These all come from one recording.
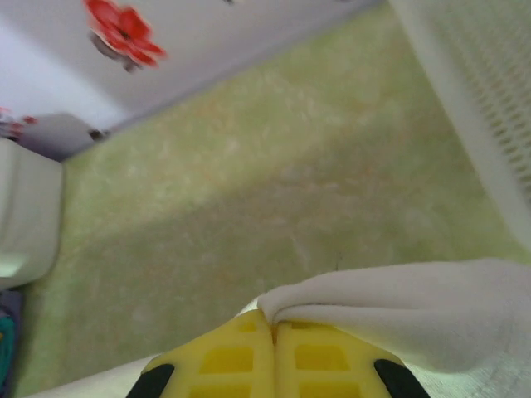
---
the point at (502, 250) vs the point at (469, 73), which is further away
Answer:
The point at (469, 73)
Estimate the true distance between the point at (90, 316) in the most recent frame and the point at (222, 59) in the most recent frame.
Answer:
414mm
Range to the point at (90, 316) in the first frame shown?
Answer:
442mm
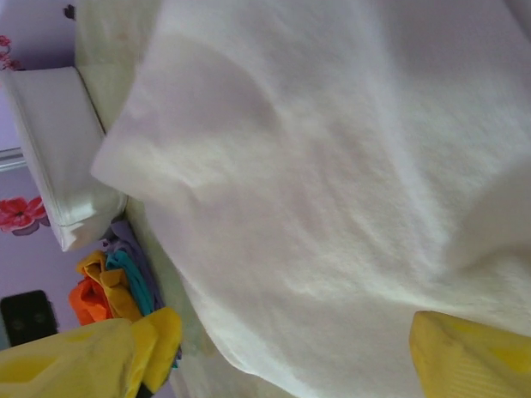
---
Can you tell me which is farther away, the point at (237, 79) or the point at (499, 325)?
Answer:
The point at (237, 79)
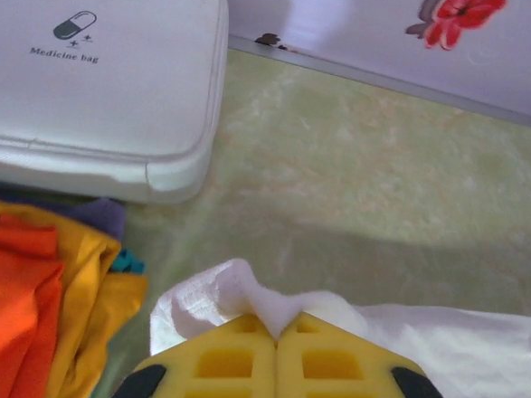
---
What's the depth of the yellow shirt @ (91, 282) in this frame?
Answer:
263mm
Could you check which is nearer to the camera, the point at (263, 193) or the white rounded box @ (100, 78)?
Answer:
The white rounded box @ (100, 78)
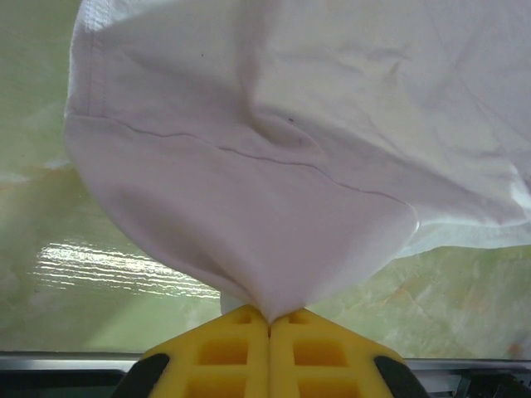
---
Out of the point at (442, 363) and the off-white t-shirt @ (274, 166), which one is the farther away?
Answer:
The point at (442, 363)
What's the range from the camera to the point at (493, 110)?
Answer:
325mm
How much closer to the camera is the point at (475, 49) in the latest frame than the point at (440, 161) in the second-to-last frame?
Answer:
165mm
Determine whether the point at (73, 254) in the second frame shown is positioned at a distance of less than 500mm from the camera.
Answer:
No
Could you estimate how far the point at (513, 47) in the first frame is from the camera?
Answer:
306mm
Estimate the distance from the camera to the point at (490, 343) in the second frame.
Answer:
71mm
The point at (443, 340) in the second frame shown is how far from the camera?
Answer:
77mm
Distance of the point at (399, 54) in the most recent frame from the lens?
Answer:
253mm
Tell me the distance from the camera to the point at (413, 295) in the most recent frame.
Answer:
322mm
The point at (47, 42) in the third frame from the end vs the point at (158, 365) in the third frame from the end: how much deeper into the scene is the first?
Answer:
219mm
